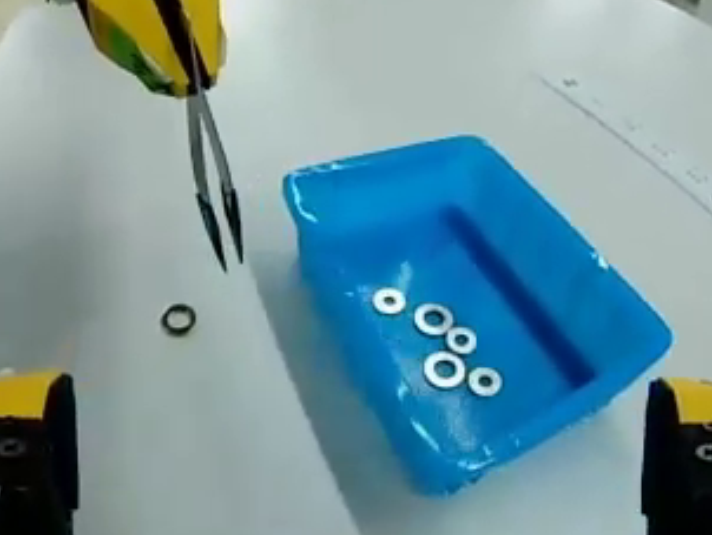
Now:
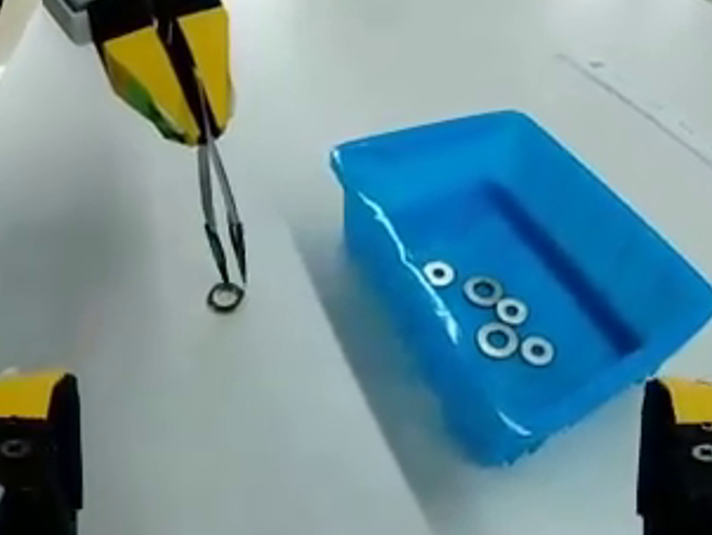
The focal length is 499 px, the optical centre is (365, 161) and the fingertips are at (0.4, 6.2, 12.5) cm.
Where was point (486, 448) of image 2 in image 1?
[428, 479]
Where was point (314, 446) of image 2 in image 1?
[262, 470]
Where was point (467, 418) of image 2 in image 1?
[411, 448]
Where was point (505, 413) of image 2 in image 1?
[449, 444]
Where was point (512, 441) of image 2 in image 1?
[454, 473]
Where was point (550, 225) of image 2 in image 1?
[507, 252]
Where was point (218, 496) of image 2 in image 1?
[172, 513]
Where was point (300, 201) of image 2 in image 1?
[256, 224]
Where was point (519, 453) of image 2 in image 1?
[461, 484]
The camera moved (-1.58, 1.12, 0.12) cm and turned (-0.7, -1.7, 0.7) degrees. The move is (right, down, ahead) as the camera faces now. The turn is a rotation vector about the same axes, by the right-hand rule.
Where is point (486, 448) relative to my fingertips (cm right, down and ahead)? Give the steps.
In image 1: (428, 479)
Lens distortion: too large to triangulate
Estimated depth ≈ 16.1 cm
Right of the camera ≈ 4.5 cm
Down from the camera ≈ 10.8 cm
From the fingertips = (right, down, depth) - fingertips = (4.5, 10.8, 16.1) - (0.4, 6.2, 12.5) = (4.1, 4.6, 3.6) cm
Is that point where the fingertips would close? no
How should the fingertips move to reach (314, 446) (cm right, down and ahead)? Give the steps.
In image 1: (262, 470)
Lens distortion: too large to triangulate
Estimated depth ≈ 17.6 cm
Right of the camera ≈ -2.0 cm
Down from the camera ≈ 11.4 cm
From the fingertips = (right, down, depth) - fingertips = (-2.0, 11.4, 17.6) - (0.4, 6.2, 12.5) = (-2.4, 5.2, 5.1) cm
Is that point where the fingertips would close? no
